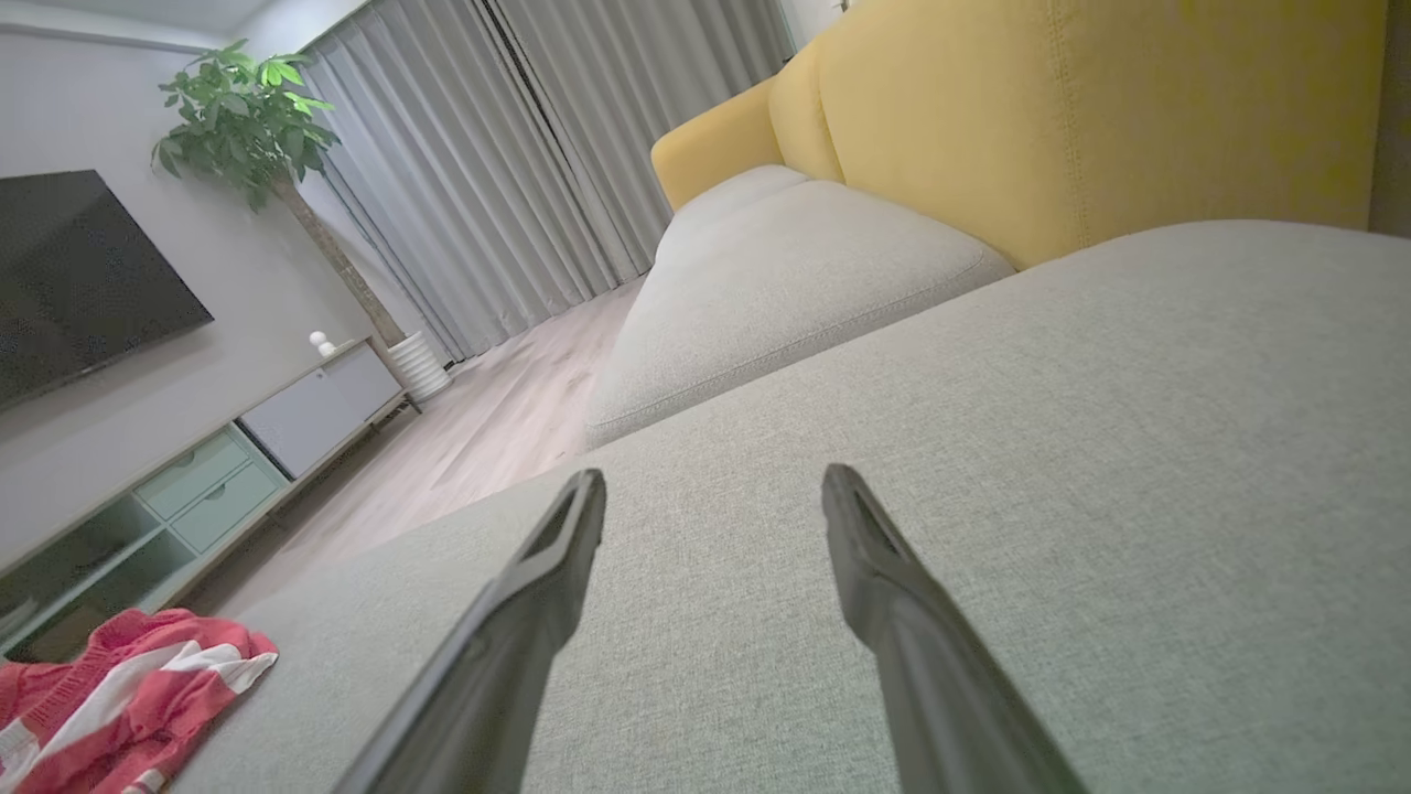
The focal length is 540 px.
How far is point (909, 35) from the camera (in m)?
0.690
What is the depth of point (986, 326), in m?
0.365
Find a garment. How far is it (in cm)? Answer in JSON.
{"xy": [121, 695], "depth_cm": 35.0}
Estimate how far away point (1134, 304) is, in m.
0.314
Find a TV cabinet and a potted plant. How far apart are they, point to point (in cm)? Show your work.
TV cabinet: at (200, 474), depth ≈ 185.1 cm
Potted plant: at (249, 117), depth ≈ 250.1 cm
Gap across the image ≈ 172.3 cm
Depth gap = 250.1 - 185.1 = 65.0 cm
Distance = sqrt(gap across the image^2 + depth gap^2) = sqrt(172.3^2 + 65.0^2) = 184.2 cm
